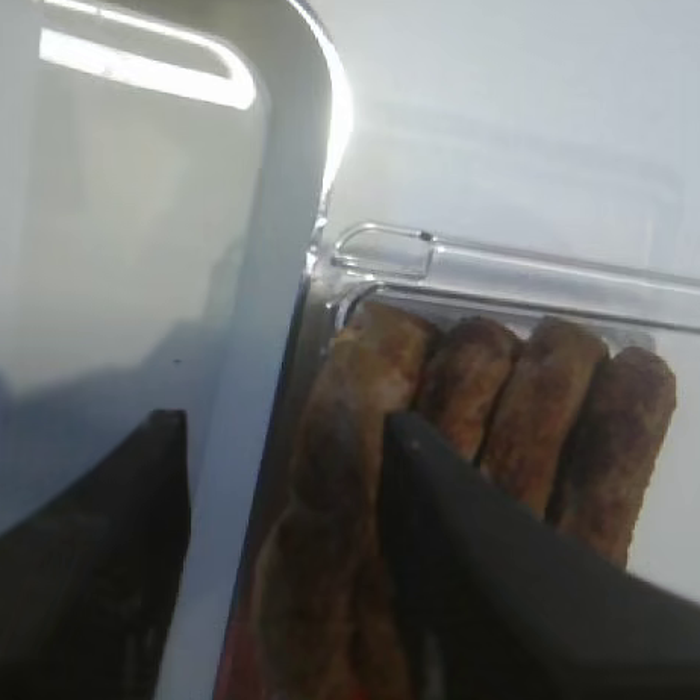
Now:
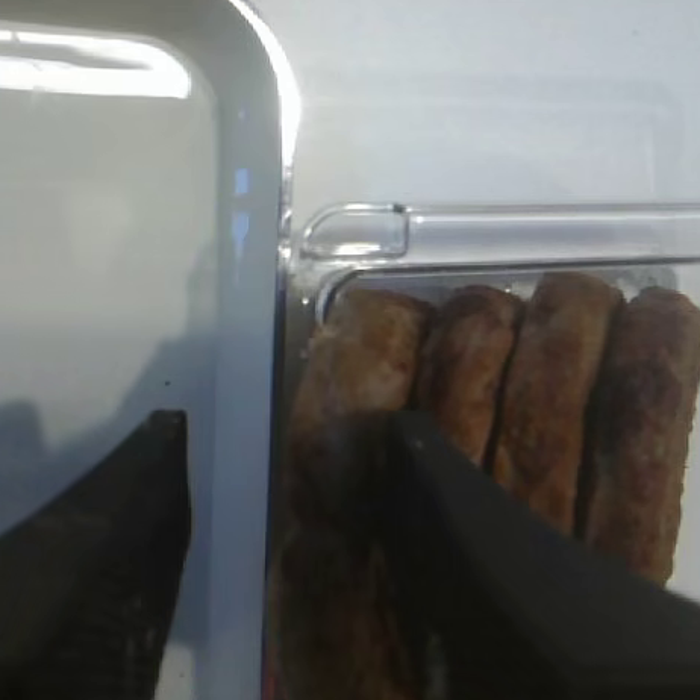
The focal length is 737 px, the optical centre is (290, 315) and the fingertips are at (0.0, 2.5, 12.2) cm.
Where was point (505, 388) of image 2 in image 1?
[495, 413]
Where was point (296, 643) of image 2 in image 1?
[279, 609]
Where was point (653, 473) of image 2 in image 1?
[614, 511]
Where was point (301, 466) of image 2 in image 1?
[309, 449]
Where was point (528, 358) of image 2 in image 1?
[519, 390]
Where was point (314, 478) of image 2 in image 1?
[319, 461]
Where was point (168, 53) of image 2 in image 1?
[236, 55]
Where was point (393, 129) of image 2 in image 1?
[428, 163]
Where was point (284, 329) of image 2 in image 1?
[298, 329]
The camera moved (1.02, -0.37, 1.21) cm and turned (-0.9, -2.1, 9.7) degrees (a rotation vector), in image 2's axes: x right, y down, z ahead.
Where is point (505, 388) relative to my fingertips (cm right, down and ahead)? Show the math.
In image 1: (495, 413)
Lens distortion: small
Corrected for the turn = (495, 413) rotated by (0.9, 2.1, -9.7) degrees = (537, 364)
Parallax in x = 537 - 505 = 32 px
Pixels from centre = 537 - 290 = 247 px
Depth = (focal length × move right - pixels from centre × move ahead) / parallax = (737 × 1.02 - 247 × 1.21) / 32 = (751.74 - 298.87) / 32 = 452.87 / 32 = 14.2 cm
Right of the camera = (x - centre x) × depth / focal length = (505 - 290) × 14.2 / 737 = 4.1 cm
Down from the camera = (y - centre y) × depth / focal length = (388 - 315) × 14.2 / 737 = 1.4 cm
Offset = (right, down, depth) - fingertips = (4.1, 1.4, 14.2) - (0.0, 2.5, 12.2) = (4.1, -1.1, 2.0) cm
If I closed now, would that point be between the fingertips? no
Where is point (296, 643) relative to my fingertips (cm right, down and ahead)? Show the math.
In image 1: (279, 609)
Lens distortion: small
Corrected for the turn = (279, 609) rotated by (0.9, 2.1, -9.7) degrees = (354, 591)
Parallax in x = 354 - 296 = 58 px
Pixels from centre = 354 - 290 = 64 px
Depth = (focal length × move right - pixels from centre × move ahead) / parallax = (737 × 1.02 - 64 × 1.21) / 58 = (751.74 - 77.44) / 58 = 674.3 / 58 = 11.6 cm
Right of the camera = (x - centre x) × depth / focal length = (296 - 290) × 11.6 / 737 = 0.1 cm
Down from the camera = (y - centre y) × depth / focal length = (643 - 315) × 11.6 / 737 = 5.2 cm
Offset = (right, down, depth) - fingertips = (0.1, 5.2, 11.6) - (0.0, 2.5, 12.2) = (0.1, 2.7, -0.6) cm
If I closed now, would that point be between the fingertips? no
